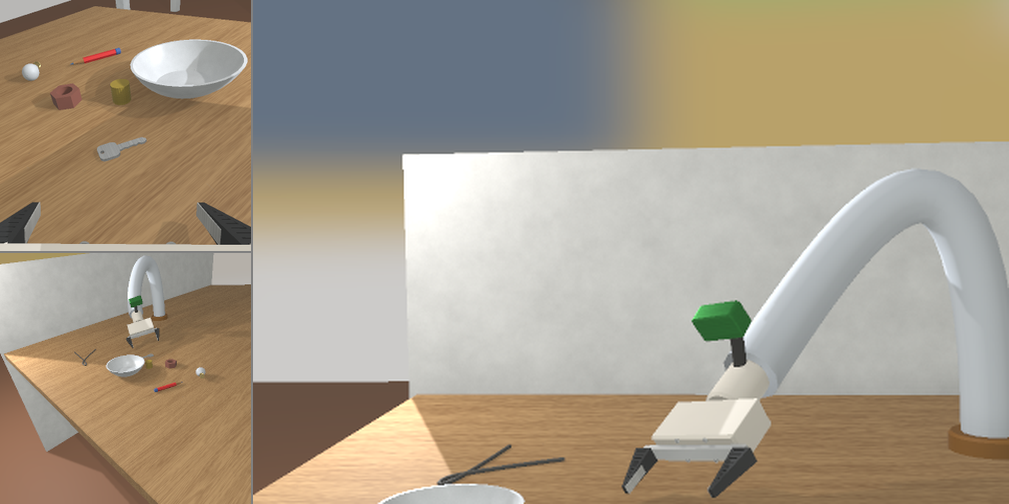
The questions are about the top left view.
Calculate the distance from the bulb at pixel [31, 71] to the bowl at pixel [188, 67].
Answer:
22.1 cm
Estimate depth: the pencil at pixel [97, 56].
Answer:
39.3 cm
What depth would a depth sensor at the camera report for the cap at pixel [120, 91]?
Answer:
27.3 cm
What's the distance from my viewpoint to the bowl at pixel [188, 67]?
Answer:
32.5 cm
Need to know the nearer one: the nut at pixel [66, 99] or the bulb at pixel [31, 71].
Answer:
the nut
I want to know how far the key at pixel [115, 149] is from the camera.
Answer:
22.1 cm
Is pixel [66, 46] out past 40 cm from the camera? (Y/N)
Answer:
Y
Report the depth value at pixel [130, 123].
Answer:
25.4 cm
